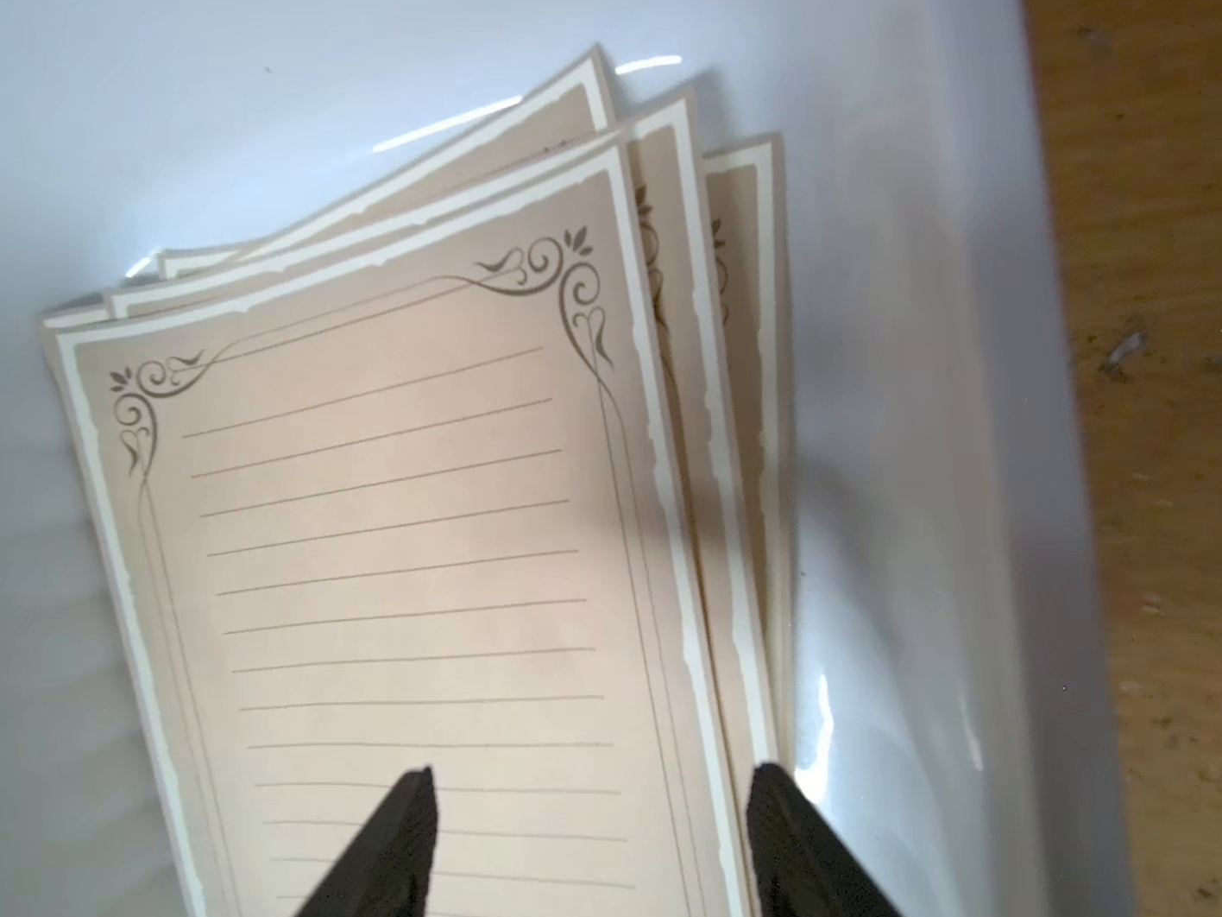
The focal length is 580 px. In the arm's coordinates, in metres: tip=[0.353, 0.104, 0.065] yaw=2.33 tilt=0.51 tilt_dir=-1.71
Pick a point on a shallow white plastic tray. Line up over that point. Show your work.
Shallow white plastic tray: pixel (57, 116)
Spot straight below the gripper: (646, 678)
Offset right in the picture ≈ -0.134 m
Offset up in the picture ≈ 0.125 m
Picture right, in the arm's axes = (cos(yaw), sin(yaw)) = (cos(2.33), sin(2.33)) = (-0.688, 0.725)
Picture up, in the arm's axes = (-sin(yaw), cos(yaw)) = (-0.725, -0.688)
Move = offset right × picture right + offset up × picture up = -0.134 × (-0.688, 0.725) + 0.125 × (-0.725, -0.688) = (0.002, -0.183) m
Goal = tip + move = (0.353, 0.104) + (0.002, -0.183) = (0.355, -0.079) m
Length of the move = √(0.002² + (-0.183)²) = 0.183 m
Lined up before the move (within 0.02 m)? 0.183 ≥ 0.02, so no
